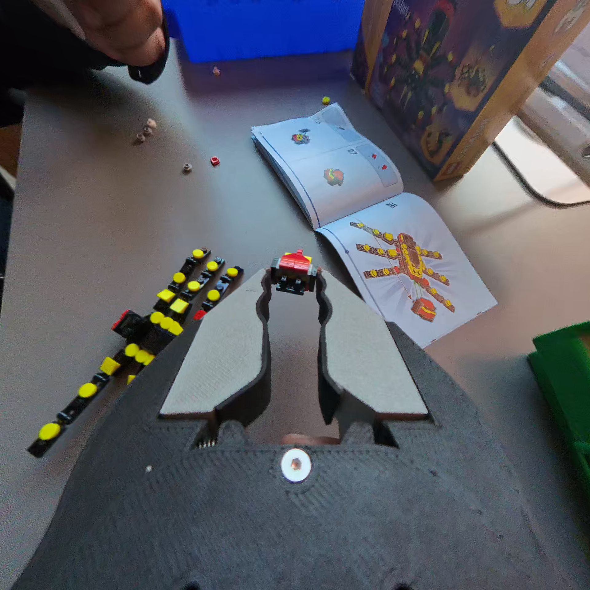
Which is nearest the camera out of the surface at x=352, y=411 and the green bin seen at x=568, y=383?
The surface at x=352, y=411.

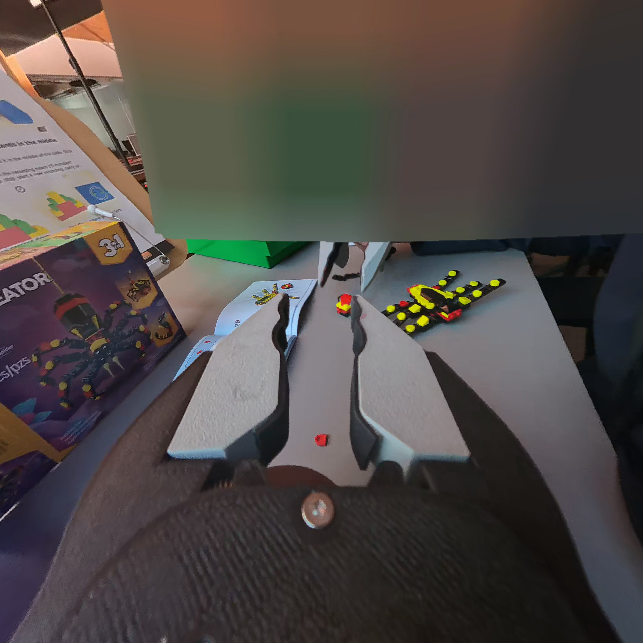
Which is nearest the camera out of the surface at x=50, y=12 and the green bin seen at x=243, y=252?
The green bin seen at x=243, y=252.

